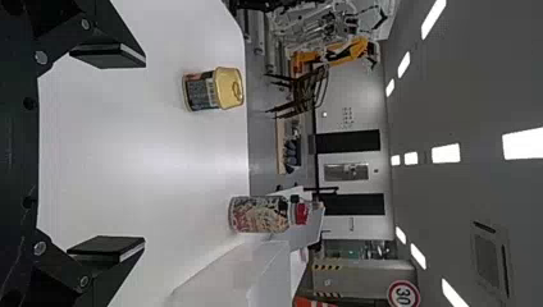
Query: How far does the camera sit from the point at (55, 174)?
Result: 0.19 meters
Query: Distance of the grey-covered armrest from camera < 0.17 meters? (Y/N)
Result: I can't tell, because I don't see any grey-covered armrest.
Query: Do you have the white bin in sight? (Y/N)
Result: Y
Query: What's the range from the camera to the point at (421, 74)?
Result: 5.97 meters
